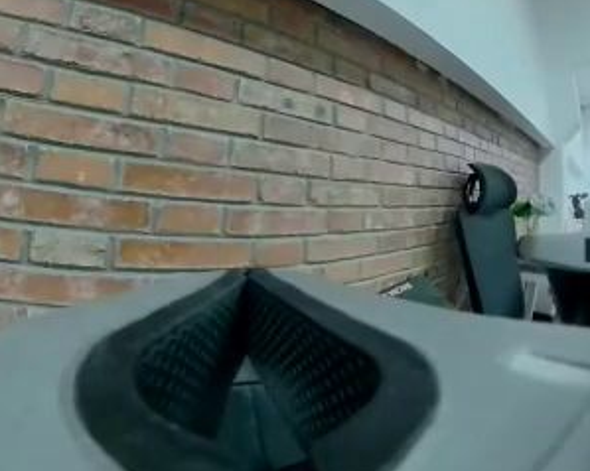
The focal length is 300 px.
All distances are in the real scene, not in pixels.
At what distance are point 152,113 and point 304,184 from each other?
0.32 m

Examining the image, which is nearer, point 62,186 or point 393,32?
point 62,186

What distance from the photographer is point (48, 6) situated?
0.25 metres

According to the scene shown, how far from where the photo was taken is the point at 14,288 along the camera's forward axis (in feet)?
1.06

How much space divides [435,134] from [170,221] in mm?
851

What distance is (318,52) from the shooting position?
22.06 inches

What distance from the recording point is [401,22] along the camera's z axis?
1.786 ft

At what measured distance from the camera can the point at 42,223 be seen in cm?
33.1

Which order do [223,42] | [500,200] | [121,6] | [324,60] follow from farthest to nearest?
[500,200] > [324,60] > [223,42] > [121,6]

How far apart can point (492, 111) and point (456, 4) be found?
75.4cm

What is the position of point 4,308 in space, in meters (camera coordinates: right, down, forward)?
(-0.387, 0.138, 0.320)

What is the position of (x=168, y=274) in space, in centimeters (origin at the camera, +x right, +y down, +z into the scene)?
(-19.5, 7.0, 46.2)

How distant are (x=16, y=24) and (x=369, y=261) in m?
0.85

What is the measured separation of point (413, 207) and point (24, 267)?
35.14 inches

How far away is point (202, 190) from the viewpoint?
0.47 meters

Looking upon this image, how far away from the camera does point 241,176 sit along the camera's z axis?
50.6 cm

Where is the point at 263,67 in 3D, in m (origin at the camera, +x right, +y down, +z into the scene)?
(-0.053, -0.307, 0.488)

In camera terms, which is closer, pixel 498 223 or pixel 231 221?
pixel 231 221

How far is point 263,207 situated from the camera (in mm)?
546

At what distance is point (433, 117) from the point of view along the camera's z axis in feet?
2.92

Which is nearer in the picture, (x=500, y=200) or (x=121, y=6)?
(x=121, y=6)

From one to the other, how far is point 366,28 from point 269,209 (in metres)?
0.54

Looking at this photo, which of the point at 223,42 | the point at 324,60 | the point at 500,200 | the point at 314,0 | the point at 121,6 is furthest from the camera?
the point at 500,200
